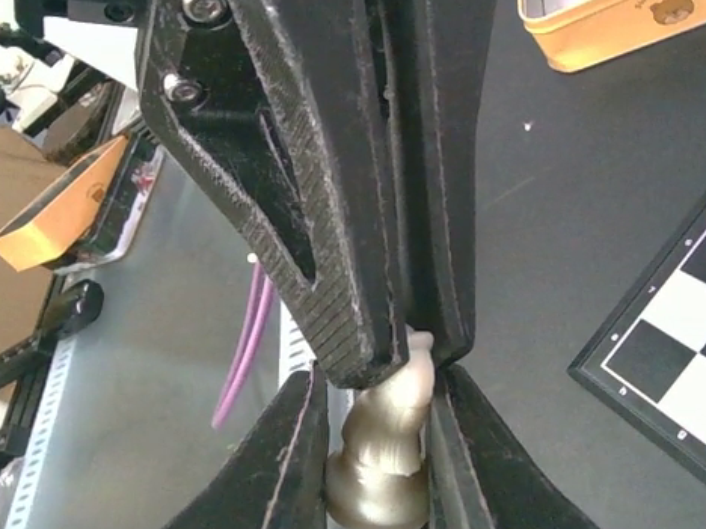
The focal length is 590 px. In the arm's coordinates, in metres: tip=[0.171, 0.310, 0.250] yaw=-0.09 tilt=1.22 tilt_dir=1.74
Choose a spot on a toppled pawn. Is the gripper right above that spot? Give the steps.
Toppled pawn: pixel (377, 483)
Where the gripper would land: (377, 396)
Offset right in the image ≈ 0.003 m
Offset up in the image ≈ -0.015 m
Image right, in the arm's axes = (cos(yaw), sin(yaw)) = (cos(-0.09), sin(-0.09)) = (0.996, -0.090)
Image up, in the arm's axes = (-sin(yaw), cos(yaw)) = (0.090, 0.996)
Move = offset right × image right + offset up × image up = 0.003 × (0.996, -0.090) + (-0.015) × (0.090, 0.996) = (0.002, -0.015) m
Goal = tip + move = (0.171, 0.310) + (0.002, -0.015) = (0.173, 0.295) m
Distance to move = √(0.002² + (-0.015)²) = 0.015 m
Lined up (within 0.02 m)? 0.015 < 0.02, so yes
